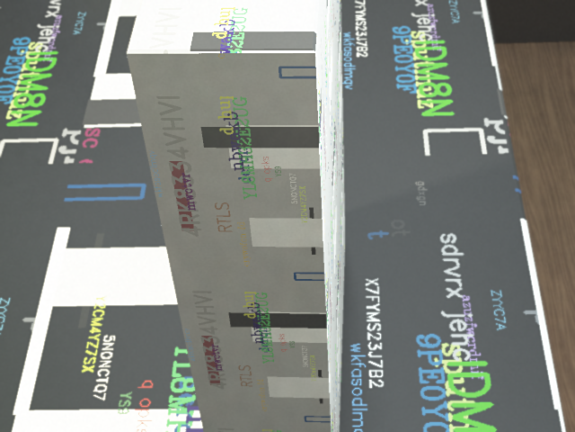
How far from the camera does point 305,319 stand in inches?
14.39

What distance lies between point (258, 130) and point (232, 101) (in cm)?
1.3

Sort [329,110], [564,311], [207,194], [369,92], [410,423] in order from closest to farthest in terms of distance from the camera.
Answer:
[207,194] < [329,110] < [410,423] < [369,92] < [564,311]

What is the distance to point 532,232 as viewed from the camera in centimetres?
163.9

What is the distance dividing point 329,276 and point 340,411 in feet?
0.552

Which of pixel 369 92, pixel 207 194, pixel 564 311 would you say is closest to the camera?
pixel 207 194

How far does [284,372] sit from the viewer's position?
389 millimetres

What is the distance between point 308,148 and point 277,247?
45mm

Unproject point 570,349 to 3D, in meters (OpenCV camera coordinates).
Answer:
(0.400, 0.189, 1.482)

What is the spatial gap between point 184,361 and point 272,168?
0.270m

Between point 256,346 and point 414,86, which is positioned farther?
point 414,86

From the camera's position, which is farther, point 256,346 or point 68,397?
point 68,397

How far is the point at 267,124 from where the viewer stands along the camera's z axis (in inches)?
11.87

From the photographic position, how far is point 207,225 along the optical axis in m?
0.334

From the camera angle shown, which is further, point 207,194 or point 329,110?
point 329,110

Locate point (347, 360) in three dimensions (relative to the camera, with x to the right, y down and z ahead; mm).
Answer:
(32, 77, 558)

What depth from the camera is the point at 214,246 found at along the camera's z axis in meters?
0.341

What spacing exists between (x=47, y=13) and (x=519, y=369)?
0.456 m

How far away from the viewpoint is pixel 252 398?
1.323 feet

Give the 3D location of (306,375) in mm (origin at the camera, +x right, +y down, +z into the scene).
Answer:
(7, 59, 390)

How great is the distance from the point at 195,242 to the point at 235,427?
0.110 m

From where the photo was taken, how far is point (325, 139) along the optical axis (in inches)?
13.70

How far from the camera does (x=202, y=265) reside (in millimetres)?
348
